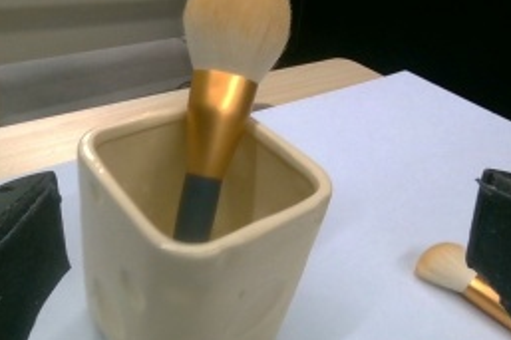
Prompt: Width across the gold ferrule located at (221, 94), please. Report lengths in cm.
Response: I'd estimate 2.4 cm.

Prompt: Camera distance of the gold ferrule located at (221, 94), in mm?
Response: Roughly 183 mm from the viewpoint.

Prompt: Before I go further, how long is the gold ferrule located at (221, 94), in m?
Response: Best guess, 0.044 m.

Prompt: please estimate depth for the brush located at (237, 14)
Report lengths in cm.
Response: Looks like 17.4 cm.

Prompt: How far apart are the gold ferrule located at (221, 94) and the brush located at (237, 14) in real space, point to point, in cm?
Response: It's about 3.3 cm.

